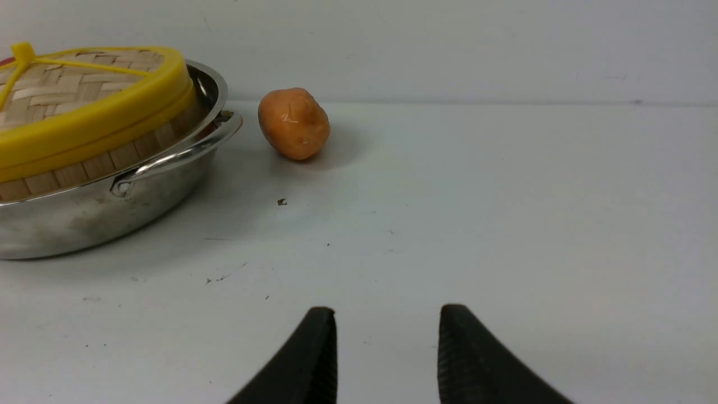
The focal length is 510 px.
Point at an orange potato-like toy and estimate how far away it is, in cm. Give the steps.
Location: (295, 127)
Endpoints: (269, 93), (318, 151)
Apparent size = sqrt((318 - 269)**2 + (151 - 93)**2) = 76 px
True size ~ 7.0 cm
Depth = focal length * true size / apparent size = 510 * 7.0 / 76 = 47.0 cm
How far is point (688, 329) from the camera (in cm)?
30.1
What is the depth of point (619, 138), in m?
0.483
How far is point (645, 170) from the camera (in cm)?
43.8
